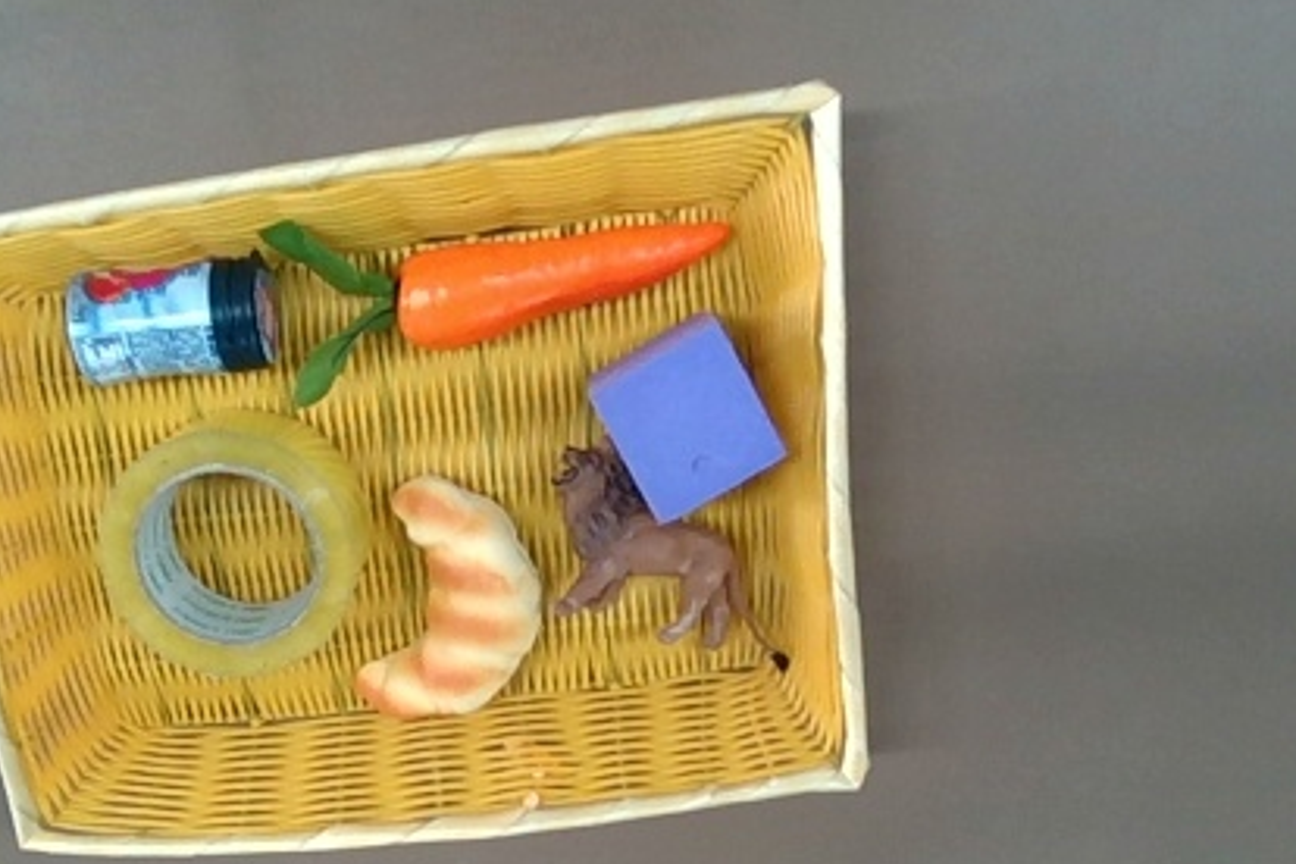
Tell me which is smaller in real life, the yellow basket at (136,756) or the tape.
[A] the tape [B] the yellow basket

A

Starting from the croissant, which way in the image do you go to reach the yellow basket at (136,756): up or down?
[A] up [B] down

B

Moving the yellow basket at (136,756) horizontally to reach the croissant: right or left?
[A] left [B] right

B

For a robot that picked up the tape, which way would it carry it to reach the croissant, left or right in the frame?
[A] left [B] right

B

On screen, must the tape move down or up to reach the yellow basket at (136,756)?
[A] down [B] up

A

